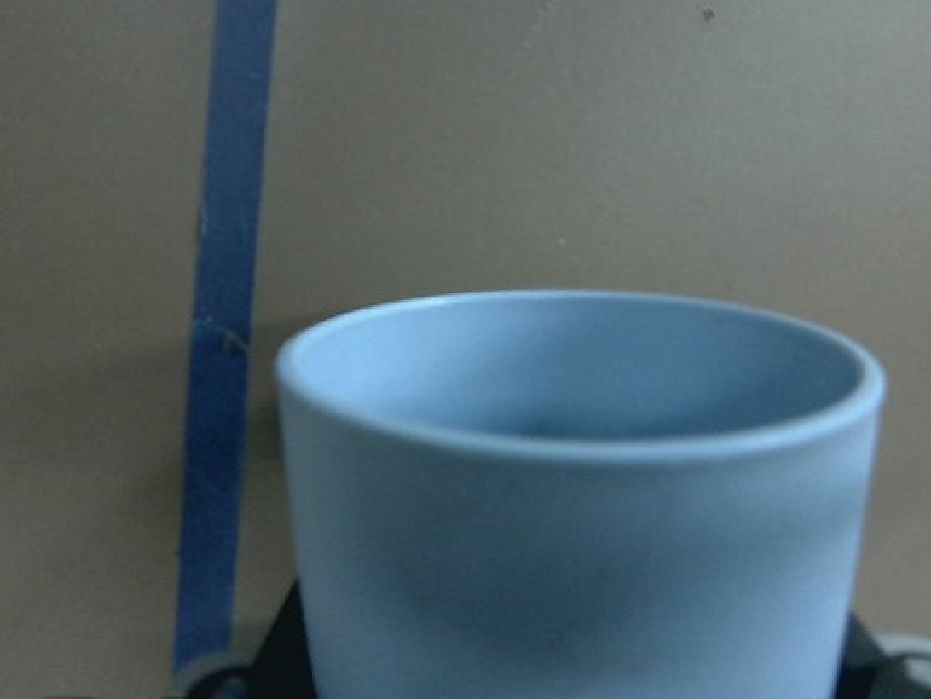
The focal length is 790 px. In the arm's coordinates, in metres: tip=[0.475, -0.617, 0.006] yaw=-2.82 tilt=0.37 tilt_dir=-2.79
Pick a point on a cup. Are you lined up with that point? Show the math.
Cup: at (563, 493)
Spot straight below the gripper: (529, 558)
Offset right in the picture: about -0.025 m, ignoring height (the point only appears right of the landing spot because of the viewpoint)
Offset up in the picture: about 0.041 m
Picture right, in the arm's axes = (cos(yaw), sin(yaw)) = (cos(-2.82), sin(-2.82)) = (-0.949, -0.316)
Picture up, in the arm's axes = (-sin(yaw), cos(yaw)) = (0.316, -0.949)
Move = offset right * picture right + offset up * picture up = -0.025 * (-0.949, -0.316) + 0.041 * (0.316, -0.949) = (0.037, -0.031) m
New position = tip + move = (0.475, -0.617) + (0.037, -0.031) = (0.512, -0.648) m
Length of the move = sqrt(0.037^2 + (-0.031)^2) = 0.048 m
Lined up (within 0.02 m)? 0.048 >= 0.02, so no
